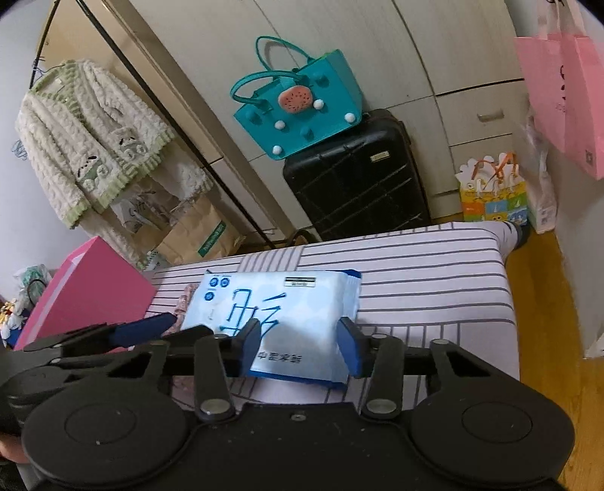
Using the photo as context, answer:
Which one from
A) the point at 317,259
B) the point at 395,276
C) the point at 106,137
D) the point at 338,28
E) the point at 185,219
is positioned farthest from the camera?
the point at 185,219

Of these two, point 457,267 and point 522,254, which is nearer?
point 457,267

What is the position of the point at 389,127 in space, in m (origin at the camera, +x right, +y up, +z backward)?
(0.233, 0.343, -0.632)

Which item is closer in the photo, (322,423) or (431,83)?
(322,423)

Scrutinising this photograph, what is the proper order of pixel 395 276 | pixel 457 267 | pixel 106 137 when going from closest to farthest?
pixel 457 267, pixel 395 276, pixel 106 137

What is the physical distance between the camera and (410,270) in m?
0.176

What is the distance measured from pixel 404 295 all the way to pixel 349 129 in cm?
66.1

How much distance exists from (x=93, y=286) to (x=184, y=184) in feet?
3.378

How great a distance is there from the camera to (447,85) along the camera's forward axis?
63.7 centimetres

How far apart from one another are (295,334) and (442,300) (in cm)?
8.9

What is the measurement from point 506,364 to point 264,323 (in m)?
0.140

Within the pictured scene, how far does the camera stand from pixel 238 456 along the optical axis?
0.043 m

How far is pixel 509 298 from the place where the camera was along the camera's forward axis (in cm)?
12.8

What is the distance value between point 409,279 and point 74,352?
236 mm

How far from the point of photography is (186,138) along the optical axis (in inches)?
28.59

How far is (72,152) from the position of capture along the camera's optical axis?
2.377 feet

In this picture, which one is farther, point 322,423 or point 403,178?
point 403,178

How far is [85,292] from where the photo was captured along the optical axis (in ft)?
0.822

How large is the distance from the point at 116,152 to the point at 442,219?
1.301 m

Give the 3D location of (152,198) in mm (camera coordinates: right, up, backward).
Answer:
(-774, 346, -1347)

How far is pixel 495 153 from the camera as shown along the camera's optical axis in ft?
2.454

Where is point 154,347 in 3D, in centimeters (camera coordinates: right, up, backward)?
(-4.7, -2.8, -8.3)

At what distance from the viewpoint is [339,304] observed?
162mm
